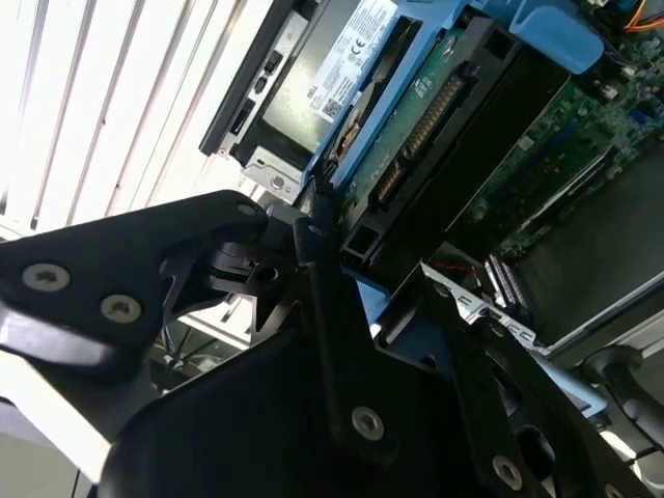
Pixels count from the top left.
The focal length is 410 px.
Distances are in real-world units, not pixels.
As the crow flies, the spot at pixel 608,47 to the spot at pixel 381,436 is 412 mm.
Looking through the camera, the spot at pixel 455,212 is about 118 mm away.
Looking through the camera, the spot at pixel 18,297 is about 62 mm away.
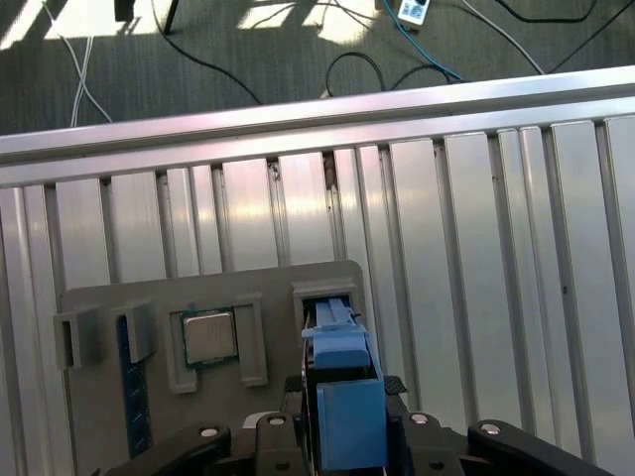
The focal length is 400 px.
As the crow flies, the spot at pixel 206,126 to the spot at pixel 305,21 is 1024 mm.
Looking through the camera, the spot at pixel 468,84 is about 283 mm away.
Looking through the camera, the spot at pixel 416,285 is about 281 mm away.
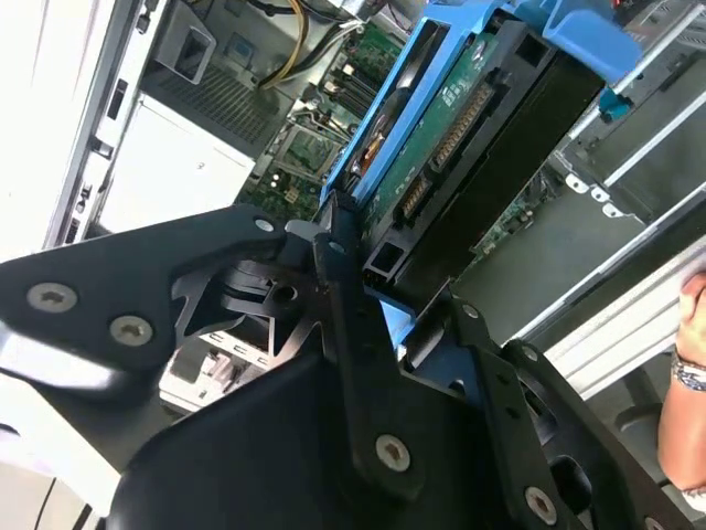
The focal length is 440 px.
As the crow flies, the spot at pixel 285,430 to the spot at pixel 642,443 is 866 mm.
Looking through the camera, the spot at pixel 441,353 is about 115 mm away.
Looking through the camera, the spot at pixel 285,430 is about 68 mm away.
